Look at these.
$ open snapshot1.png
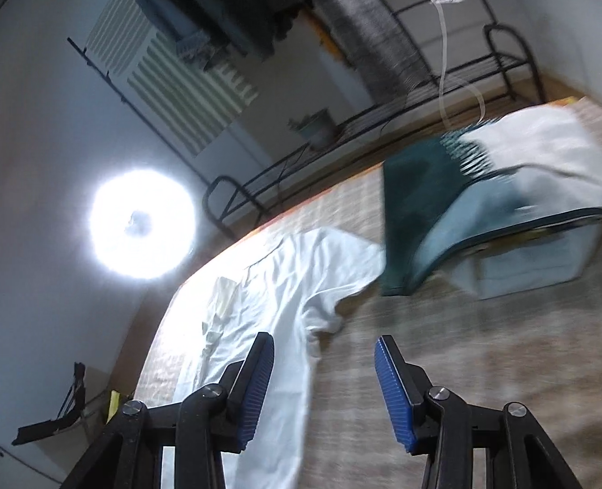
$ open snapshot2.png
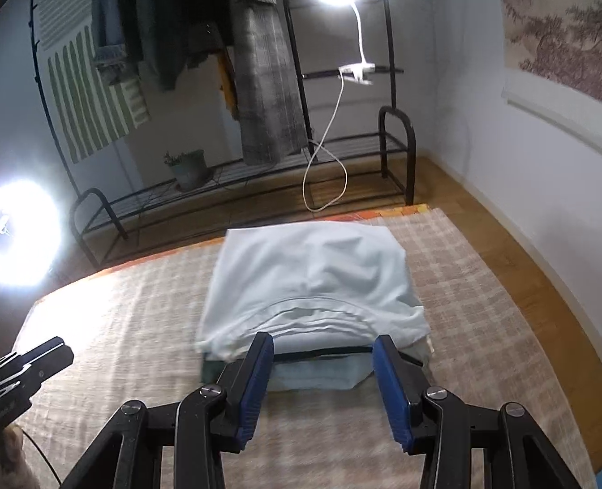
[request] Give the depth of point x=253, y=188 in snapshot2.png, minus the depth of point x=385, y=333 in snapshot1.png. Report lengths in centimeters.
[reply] 111.8
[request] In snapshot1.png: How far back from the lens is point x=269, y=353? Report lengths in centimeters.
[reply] 10.2
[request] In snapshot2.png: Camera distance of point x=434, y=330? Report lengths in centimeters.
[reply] 29.7
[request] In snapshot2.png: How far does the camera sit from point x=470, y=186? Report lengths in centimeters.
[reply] 106.9
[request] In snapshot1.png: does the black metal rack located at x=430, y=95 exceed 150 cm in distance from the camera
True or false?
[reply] false
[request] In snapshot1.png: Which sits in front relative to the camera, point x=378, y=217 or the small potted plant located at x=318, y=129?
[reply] point x=378, y=217
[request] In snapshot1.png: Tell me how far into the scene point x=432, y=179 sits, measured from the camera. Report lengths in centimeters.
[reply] 25.2
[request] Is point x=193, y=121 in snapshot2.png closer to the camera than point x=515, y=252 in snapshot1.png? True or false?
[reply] false
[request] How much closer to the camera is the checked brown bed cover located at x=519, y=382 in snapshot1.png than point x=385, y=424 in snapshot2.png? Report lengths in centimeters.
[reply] 9.3
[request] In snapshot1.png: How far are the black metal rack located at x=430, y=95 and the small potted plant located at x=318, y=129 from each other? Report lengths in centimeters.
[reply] 42.3
